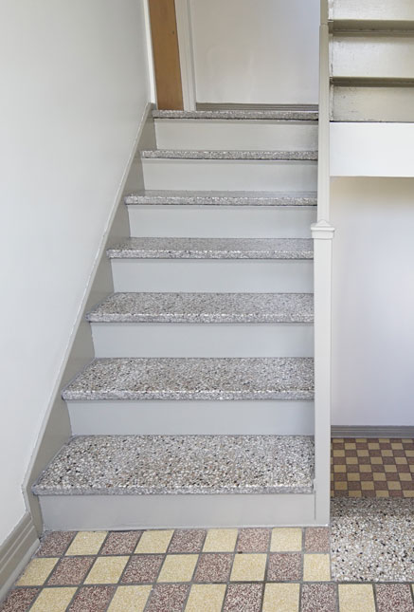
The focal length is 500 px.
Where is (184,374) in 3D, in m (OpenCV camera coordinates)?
(-0.09, 0.26, 1.92)

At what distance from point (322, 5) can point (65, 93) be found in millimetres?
1168

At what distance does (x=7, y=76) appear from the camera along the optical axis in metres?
1.49

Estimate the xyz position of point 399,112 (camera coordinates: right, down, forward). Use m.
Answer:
(0.88, -0.88, 2.28)

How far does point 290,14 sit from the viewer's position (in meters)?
3.79

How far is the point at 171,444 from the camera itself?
1.79 m

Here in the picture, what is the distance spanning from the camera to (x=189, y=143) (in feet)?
9.73

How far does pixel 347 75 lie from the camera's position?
226cm

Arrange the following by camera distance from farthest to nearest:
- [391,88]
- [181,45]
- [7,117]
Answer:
[181,45] > [391,88] > [7,117]

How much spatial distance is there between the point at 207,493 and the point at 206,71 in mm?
3367

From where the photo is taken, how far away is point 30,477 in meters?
1.59

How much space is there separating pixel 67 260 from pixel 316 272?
3.26 feet

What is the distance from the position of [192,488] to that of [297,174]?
1.79 m

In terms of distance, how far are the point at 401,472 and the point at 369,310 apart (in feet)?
3.99

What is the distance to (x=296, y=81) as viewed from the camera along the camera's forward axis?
3.91 m

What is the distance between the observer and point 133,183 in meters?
2.65

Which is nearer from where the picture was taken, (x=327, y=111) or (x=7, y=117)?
(x=7, y=117)

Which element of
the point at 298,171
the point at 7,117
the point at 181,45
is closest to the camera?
the point at 7,117

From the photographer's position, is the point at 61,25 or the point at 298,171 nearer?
the point at 61,25

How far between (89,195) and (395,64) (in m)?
1.49

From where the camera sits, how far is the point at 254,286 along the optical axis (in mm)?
2279

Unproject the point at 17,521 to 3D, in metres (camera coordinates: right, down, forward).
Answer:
(-0.57, 0.65, 1.51)

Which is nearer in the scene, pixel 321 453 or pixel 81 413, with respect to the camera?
pixel 321 453
